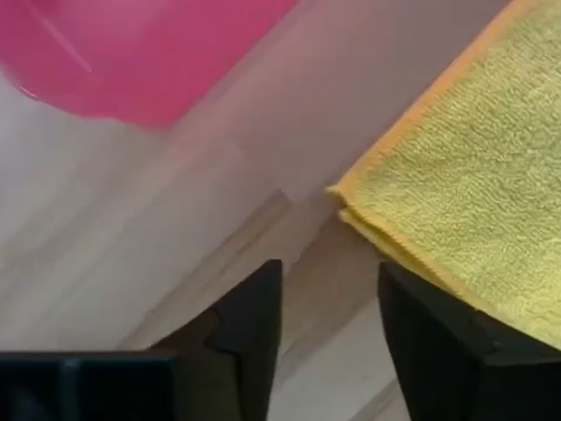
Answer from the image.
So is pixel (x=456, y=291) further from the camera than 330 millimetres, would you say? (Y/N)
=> N
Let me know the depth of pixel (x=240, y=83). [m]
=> 0.197 metres
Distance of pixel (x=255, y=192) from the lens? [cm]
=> 19.3 centimetres
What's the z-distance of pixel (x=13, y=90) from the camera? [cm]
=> 21.7 centimetres
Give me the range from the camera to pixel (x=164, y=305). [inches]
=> 7.8 inches
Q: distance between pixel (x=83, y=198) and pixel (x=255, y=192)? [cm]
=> 9.4 centimetres
